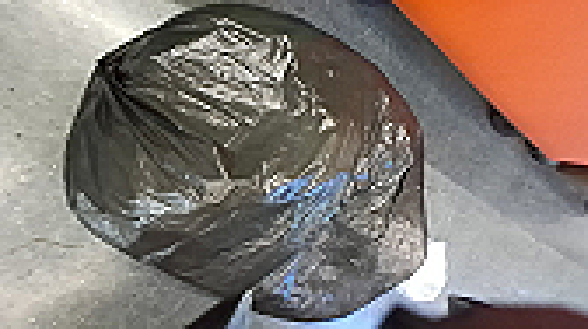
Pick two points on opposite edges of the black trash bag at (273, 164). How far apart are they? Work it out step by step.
Real span: about 31.2 cm
Endpoints: (92, 84), (422, 230)
Span in the image = sqrt((422 - 92)^2 + (230 - 84)^2) = 361 px
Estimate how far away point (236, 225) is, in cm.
24.3
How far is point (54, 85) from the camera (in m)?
0.34
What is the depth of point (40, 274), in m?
0.34
